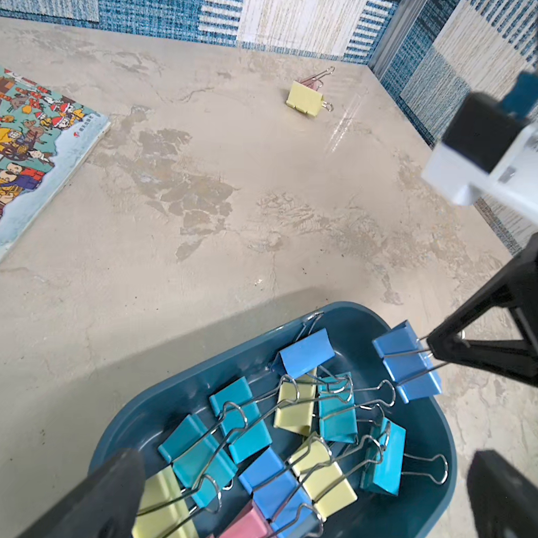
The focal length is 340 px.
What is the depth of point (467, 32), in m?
0.631
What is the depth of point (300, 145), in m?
0.497
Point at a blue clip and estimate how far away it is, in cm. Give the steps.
Pixel: (252, 440)
Edges: (221, 428), (260, 411)
Apparent size = √((260 - 221)² + (428 - 411)²) = 43 px
True size ≈ 3.1 cm
Depth = focal length × true size / apparent size = 340 × 3.1 / 43 = 24.5 cm
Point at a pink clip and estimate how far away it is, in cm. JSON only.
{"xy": [249, 530], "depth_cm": 22.6}
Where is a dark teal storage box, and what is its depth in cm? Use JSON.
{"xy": [375, 532], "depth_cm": 26.1}
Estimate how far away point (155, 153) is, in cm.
37.8
